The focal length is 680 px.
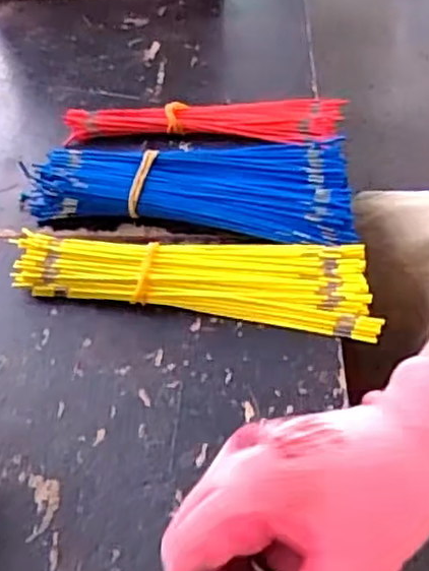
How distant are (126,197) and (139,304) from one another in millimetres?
90

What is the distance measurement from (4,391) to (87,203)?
0.15 m

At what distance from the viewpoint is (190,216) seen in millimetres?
502

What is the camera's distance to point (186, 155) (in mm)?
526

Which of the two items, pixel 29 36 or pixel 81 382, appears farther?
pixel 29 36

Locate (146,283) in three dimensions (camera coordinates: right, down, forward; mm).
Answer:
(-45, -2, 458)

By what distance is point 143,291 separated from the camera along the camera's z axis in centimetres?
45.8

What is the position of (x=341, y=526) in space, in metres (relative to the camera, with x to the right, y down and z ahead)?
(0.046, 0.086, 0.265)

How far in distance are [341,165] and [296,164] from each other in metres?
0.04

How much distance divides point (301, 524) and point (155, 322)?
0.22 meters

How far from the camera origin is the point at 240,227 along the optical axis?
491mm

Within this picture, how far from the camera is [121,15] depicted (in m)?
0.76

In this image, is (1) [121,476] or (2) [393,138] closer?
(1) [121,476]

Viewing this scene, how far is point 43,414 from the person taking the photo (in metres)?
0.42

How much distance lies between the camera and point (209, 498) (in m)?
0.27

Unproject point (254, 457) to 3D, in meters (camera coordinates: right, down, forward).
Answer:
(0.015, 0.064, 0.269)

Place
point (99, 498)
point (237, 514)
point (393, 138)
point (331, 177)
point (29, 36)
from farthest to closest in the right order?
point (393, 138) > point (29, 36) > point (331, 177) > point (99, 498) > point (237, 514)

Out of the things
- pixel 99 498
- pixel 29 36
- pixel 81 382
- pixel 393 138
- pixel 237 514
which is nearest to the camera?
pixel 237 514

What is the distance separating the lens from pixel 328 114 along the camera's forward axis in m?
0.59

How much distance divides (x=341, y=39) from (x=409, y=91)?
258 millimetres

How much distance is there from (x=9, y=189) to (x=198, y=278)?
203 mm

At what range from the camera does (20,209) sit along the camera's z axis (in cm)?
53.9

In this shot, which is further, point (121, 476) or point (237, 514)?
point (121, 476)
